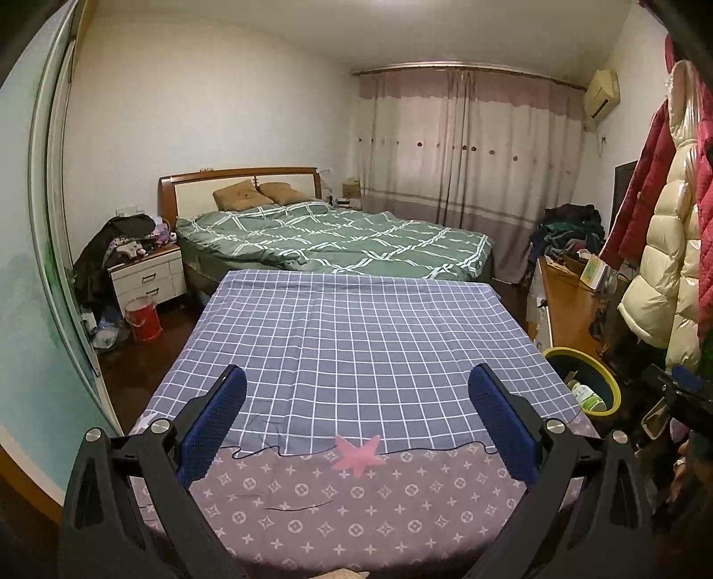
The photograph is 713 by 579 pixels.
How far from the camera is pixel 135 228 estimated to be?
1.425m

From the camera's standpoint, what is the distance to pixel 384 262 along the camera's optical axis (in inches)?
51.84

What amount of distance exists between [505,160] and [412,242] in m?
1.866

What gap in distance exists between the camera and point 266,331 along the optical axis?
449 mm

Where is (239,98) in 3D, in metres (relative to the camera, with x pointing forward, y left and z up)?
(1.989, 1.105, 1.885)

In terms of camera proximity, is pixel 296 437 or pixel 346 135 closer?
pixel 296 437

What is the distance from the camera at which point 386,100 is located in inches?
115.75

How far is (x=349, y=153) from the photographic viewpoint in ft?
11.426

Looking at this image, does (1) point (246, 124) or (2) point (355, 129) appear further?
(2) point (355, 129)

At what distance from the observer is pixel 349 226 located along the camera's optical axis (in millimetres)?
2088

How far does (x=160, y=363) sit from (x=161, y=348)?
0.149m

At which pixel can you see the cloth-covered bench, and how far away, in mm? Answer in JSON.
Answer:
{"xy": [357, 339], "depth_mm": 450}

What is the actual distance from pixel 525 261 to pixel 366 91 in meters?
3.004

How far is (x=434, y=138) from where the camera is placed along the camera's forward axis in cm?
281.5

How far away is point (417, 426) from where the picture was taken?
0.290 metres

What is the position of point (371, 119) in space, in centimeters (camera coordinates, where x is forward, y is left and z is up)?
(314.5, -23.8, 233.0)

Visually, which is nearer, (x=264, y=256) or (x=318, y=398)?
(x=318, y=398)

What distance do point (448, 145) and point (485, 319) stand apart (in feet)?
9.781
